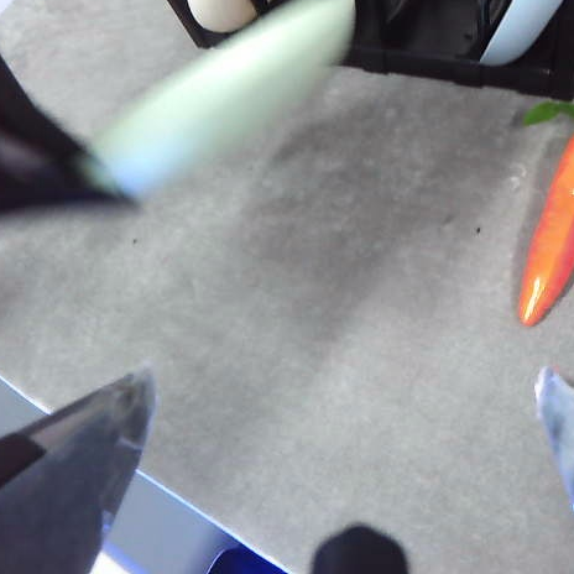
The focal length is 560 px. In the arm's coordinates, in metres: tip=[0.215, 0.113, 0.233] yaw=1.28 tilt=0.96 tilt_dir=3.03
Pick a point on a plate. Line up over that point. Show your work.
Plate: pixel (224, 92)
Spot straight below the gripper: (447, 528)
Offset right in the picture ~ -0.050 m
Offset up in the picture ~ 0.122 m
Picture right, in the arm's axes = (cos(yaw), sin(yaw)) = (cos(1.28), sin(1.28)) = (0.287, 0.958)
Picture up, in the arm's axes = (-sin(yaw), cos(yaw)) = (-0.958, 0.287)
Move = offset right * picture right + offset up * picture up = -0.050 * (0.287, 0.958) + 0.122 * (-0.958, 0.287) = (-0.131, -0.013) m
Target = tip + move = (0.215, 0.113) + (-0.131, -0.013) = (0.084, 0.100) m
Distance to move = sqrt((-0.131)**2 + (-0.013)**2) = 0.132 m
Lined up before moving (within 0.02 m)? 0.132 >= 0.02, so no
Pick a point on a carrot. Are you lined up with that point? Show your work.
Carrot: pixel (570, 222)
Spot straight below the gripper: (447, 528)
Offset right in the picture ~ 0.097 m
Offset up in the picture ~ 0.169 m
Picture right, in the arm's axes = (cos(yaw), sin(yaw)) = (cos(1.28), sin(1.28)) = (0.287, 0.958)
Picture up, in the arm's axes = (-sin(yaw), cos(yaw)) = (-0.958, 0.287)
Move = offset right * picture right + offset up * picture up = 0.097 * (0.287, 0.958) + 0.169 * (-0.958, 0.287) = (-0.134, 0.141) m
Target = tip + move = (0.215, 0.113) + (-0.134, 0.141) = (0.081, 0.254) m
Distance to move = sqrt((-0.134)**2 + 0.141**2) = 0.195 m
Lined up (within 0.02 m)? 0.195 >= 0.02, so no
